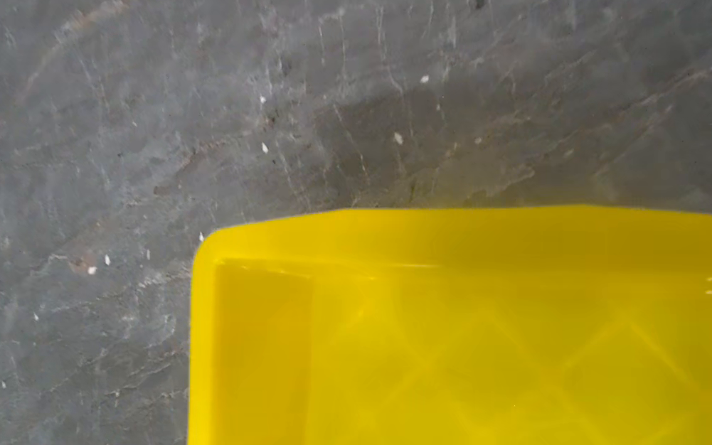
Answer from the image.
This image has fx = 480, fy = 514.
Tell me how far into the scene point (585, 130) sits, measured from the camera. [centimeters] I'd say 19.2cm.
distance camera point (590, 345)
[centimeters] About 17.9cm.
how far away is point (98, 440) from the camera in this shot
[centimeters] Depth: 27.6cm.
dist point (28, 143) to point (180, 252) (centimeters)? Best guess: 15.1cm.
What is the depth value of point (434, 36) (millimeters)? It's about 221mm away.
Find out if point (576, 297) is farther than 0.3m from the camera no
